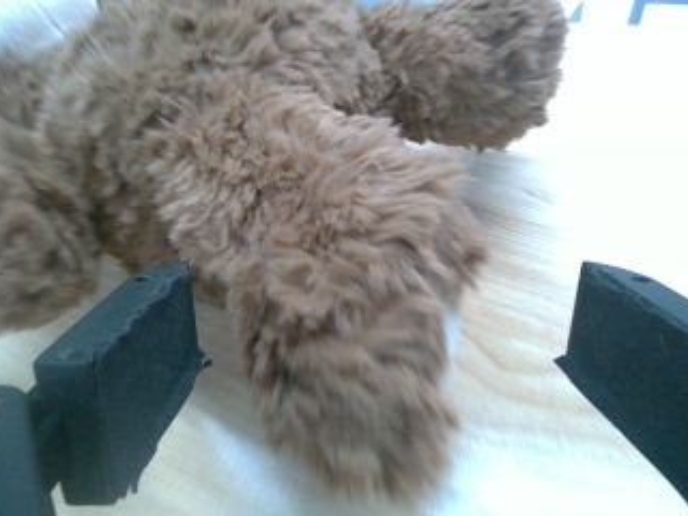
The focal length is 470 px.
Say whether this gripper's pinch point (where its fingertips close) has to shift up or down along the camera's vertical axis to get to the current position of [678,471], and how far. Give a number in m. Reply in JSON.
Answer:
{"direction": "down", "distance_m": 0.025}

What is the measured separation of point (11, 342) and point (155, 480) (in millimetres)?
109

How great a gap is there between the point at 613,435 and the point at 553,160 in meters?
0.167

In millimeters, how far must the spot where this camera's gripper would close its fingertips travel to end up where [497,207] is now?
150

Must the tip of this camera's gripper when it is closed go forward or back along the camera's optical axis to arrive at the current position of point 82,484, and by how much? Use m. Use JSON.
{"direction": "back", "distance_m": 0.049}

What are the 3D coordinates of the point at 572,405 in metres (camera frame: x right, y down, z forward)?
(0.077, 0.050, 0.157)

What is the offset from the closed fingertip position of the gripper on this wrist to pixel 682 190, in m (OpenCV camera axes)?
(0.162, -0.041, 0.121)

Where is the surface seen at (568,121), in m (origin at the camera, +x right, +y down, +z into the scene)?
(0.143, -0.087, 0.297)

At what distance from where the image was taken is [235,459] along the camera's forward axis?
156 millimetres

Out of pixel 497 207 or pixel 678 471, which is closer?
pixel 678 471

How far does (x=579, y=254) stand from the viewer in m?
0.209

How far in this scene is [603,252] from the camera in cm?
20.8

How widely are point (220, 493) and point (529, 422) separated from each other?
103mm

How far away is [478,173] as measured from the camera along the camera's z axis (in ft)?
0.871

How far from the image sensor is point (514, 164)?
0.881 feet

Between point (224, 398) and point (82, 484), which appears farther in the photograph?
point (224, 398)

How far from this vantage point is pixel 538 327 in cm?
18.2

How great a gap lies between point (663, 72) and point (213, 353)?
36.0cm

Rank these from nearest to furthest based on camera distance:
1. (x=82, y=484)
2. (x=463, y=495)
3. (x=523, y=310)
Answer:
(x=82, y=484) → (x=463, y=495) → (x=523, y=310)

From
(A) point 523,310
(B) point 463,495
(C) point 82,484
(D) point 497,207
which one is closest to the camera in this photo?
(C) point 82,484

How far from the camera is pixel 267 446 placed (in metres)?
0.158

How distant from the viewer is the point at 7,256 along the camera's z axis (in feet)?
0.424

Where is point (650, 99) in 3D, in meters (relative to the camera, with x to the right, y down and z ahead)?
(0.201, -0.104, 0.306)

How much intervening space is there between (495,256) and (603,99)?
179mm

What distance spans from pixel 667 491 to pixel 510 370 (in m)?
0.055

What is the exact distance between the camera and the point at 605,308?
0.083 metres

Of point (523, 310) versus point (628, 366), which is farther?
point (523, 310)
